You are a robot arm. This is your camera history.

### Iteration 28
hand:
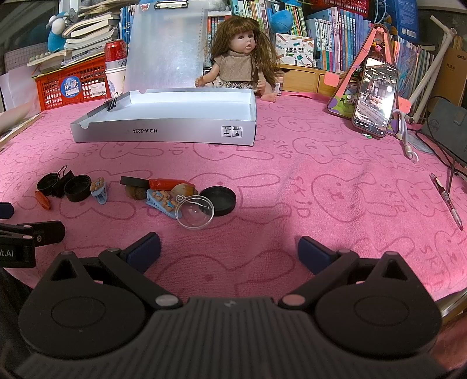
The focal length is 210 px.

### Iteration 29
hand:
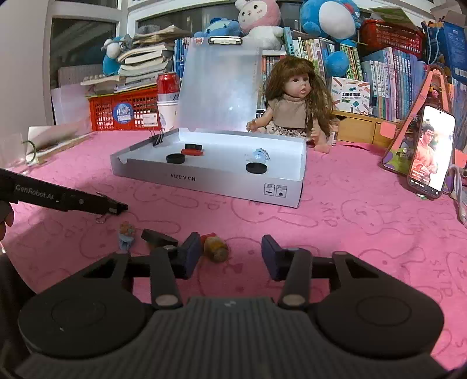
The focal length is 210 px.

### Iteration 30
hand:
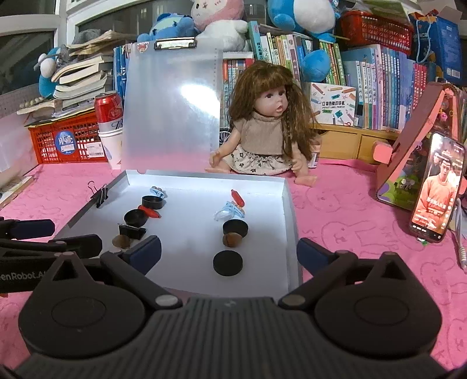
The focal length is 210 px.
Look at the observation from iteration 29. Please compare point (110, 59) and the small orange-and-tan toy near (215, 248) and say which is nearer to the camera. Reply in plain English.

The small orange-and-tan toy near (215, 248), I think.

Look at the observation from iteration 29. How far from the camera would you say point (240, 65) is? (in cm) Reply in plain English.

Estimated at 55.1 cm.

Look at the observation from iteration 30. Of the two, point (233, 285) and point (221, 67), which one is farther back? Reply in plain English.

That would be point (221, 67).

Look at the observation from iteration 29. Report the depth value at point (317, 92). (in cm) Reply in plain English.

47.1 cm.

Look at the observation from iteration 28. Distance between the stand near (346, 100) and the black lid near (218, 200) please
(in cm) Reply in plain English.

Somewhere around 42.1 cm.

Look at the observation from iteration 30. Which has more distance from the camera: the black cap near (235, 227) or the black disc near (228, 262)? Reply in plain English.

Farther: the black cap

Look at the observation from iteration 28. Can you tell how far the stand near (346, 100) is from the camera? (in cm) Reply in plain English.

Approximately 42.5 cm.

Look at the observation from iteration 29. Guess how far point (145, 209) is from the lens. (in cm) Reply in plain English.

Depth: 24.9 cm.

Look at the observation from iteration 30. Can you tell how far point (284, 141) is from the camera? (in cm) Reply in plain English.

Point (284, 141) sits about 41.6 cm away.

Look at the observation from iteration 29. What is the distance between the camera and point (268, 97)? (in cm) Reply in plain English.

Close to 52.2 cm.

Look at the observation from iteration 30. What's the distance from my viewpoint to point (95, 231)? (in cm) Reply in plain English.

Depth: 27.7 cm.

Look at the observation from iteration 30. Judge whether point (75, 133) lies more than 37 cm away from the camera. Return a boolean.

true

